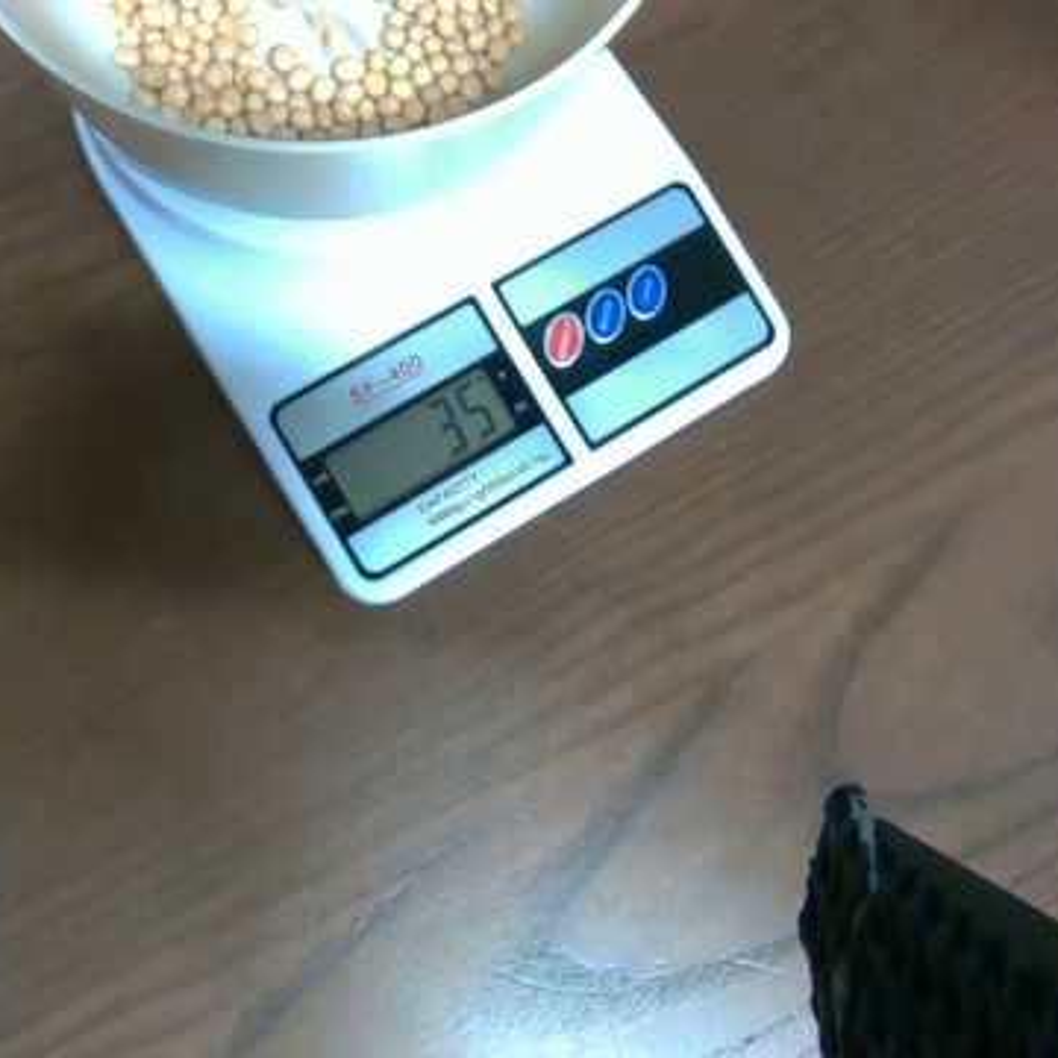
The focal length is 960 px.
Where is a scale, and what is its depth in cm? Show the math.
Location: (465, 342)
Edges: (216, 375), (652, 113)
Span in the image = √((652 − 216)² + (375 − 113)²) = 509 px
Real span ≈ 15.1 cm
Distance = focal length × real span / span in the image = 960 × 15.1 / 509 = 28.5 cm
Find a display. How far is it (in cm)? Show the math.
Location: (459, 421)
Edges: (343, 489), (500, 397)
Span in the image = √((500 − 343)² + (489 − 397)²) = 182 px
Real span ≈ 5.2 cm
Distance = focal length × real span / span in the image = 960 × 5.2 / 182 = 27.4 cm
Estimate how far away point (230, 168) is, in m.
0.20
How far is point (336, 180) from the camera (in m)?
0.21
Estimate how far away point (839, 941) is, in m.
0.10
